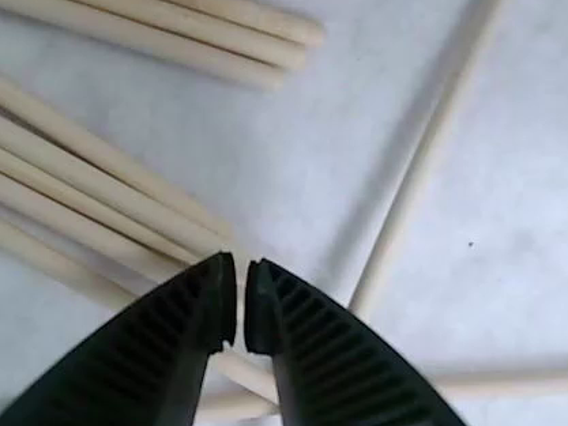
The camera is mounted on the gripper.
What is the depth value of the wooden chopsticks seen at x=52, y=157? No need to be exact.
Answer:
It's 0.13 metres away.
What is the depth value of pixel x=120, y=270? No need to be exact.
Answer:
It's 0.14 metres away.
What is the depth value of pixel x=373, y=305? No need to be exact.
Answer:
It's 0.15 metres away.
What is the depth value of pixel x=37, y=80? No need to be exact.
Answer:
It's 0.13 metres away.
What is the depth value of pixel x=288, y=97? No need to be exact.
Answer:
It's 0.14 metres away.
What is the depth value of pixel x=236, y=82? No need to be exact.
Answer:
It's 0.14 metres away.
